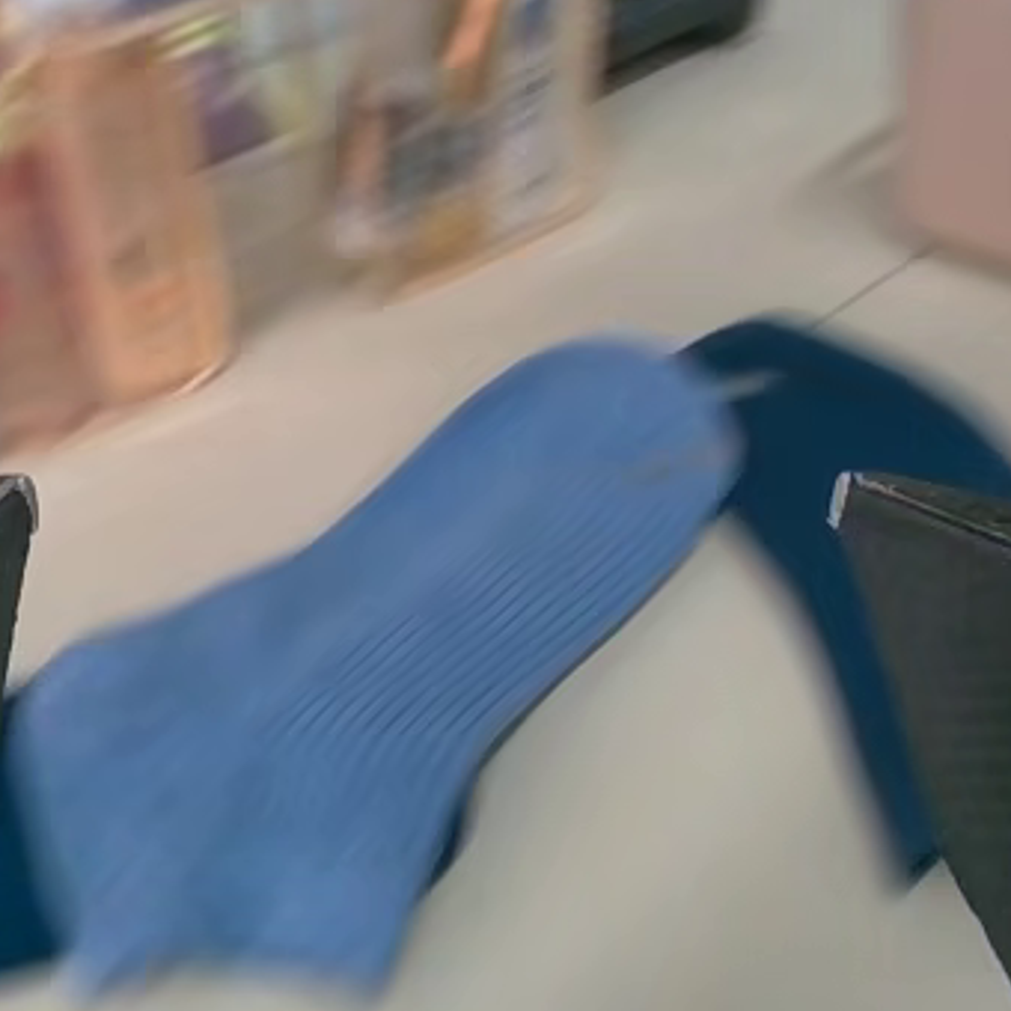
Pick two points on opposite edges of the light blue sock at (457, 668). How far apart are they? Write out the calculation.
Real size ≈ 18.7 cm
Edges: (57, 923), (718, 504)
Apparent size = √((718 − 57)² + (923 − 504)²) = 783 px
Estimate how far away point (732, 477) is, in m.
0.313
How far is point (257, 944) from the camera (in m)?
0.217
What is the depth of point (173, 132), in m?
0.362
